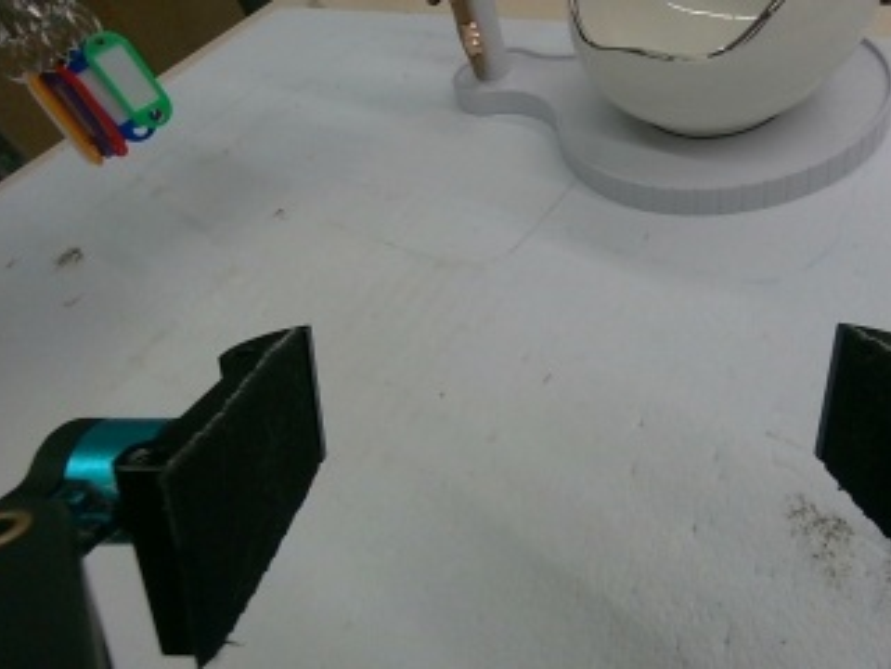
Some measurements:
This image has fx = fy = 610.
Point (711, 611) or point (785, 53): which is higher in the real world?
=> It's point (785, 53).
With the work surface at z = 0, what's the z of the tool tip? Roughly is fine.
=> I'd estimate 11 cm.
